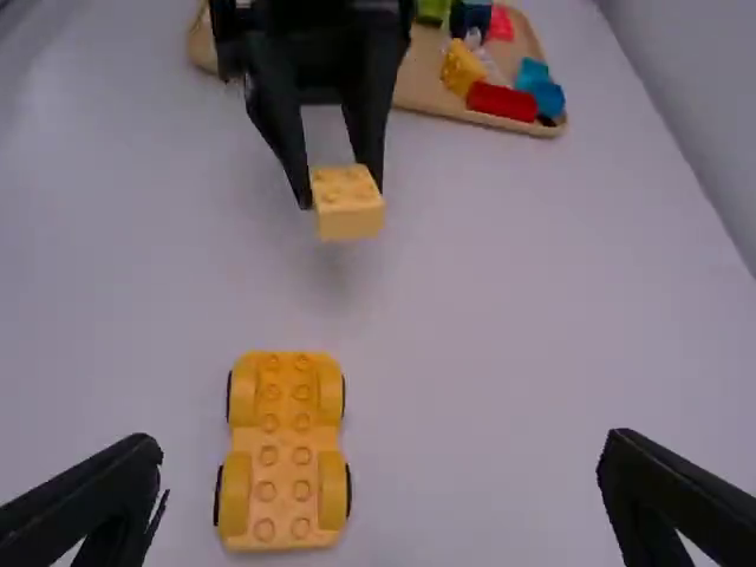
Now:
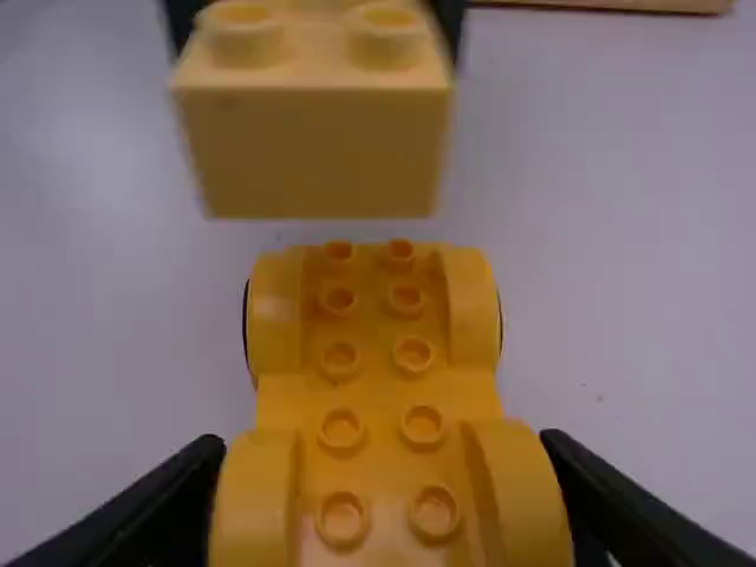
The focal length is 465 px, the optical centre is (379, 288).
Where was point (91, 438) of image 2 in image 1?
hidden
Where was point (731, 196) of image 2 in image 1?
[501, 309]
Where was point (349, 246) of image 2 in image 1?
[279, 358]
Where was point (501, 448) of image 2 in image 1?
[332, 469]
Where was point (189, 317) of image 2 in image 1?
[189, 379]
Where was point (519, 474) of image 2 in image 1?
[336, 480]
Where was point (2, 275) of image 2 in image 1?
[72, 345]
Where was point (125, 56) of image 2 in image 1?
[115, 136]
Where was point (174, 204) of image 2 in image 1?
[171, 296]
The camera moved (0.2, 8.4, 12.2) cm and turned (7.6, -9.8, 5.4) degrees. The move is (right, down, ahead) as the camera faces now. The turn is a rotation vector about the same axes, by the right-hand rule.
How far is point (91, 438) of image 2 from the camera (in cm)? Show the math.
In image 1: hidden, so can't triangulate
Estimated depth: about 11.2 cm
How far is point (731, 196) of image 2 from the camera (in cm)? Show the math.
In image 1: (501, 309)
Lens distortion: small
Without the rotation = (501, 309) rotated by (-7.6, 9.8, -5.4) degrees = (598, 358)
Shift in y = 358 - 196 = 162 px
Pixels from centre = 358 - 288 = 70 px
Depth = (focal length * move down - pixels from centre * move ahead) / shift = (465 * 8.4 - 70 * 12.2) / 162 = (3906 - 854) / 162 = 3052 / 162 = 18.8 cm
